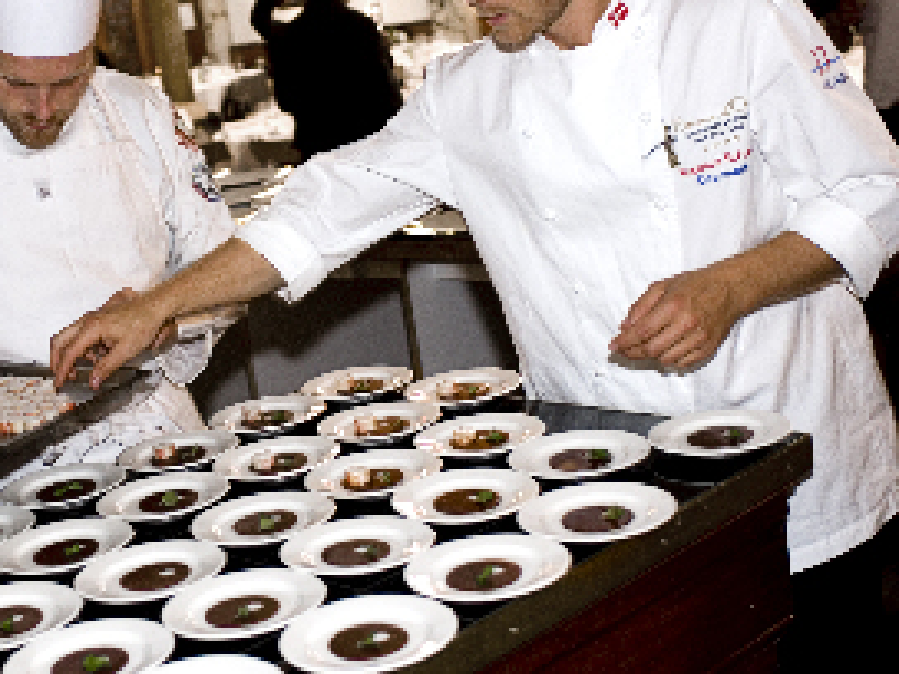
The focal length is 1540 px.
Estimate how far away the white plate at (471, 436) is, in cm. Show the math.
Opposite edges: (417, 435), (541, 435)
True size ≈ 18.2 cm
Size in pixels = 541 - 417 = 124 px
Depth = focal length · true size / size in pixels = 1540 · 18.2 / 124 = 226.0 cm
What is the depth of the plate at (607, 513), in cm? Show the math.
Opposite edges: (517, 513), (676, 513)
True size ≈ 19.6 cm
Size in pixels = 676 - 517 = 159 px
Depth = focal length · true size / size in pixels = 1540 · 19.6 / 159 = 189.8 cm
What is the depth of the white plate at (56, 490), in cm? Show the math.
Opposite edges: (0, 493), (125, 478)
True size ≈ 19.1 cm
Size in pixels = √((125 - 0)² + (493 - 478)²) = 126 px
Depth = focal length · true size / size in pixels = 1540 · 19.1 / 126 = 233.4 cm
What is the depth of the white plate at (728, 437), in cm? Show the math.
Opposite edges: (647, 439), (791, 429)
True size ≈ 19.8 cm
Size in pixels = √((791 - 647)² + (439 - 429)²) = 144 px
Depth = focal length · true size / size in pixels = 1540 · 19.8 / 144 = 211.8 cm
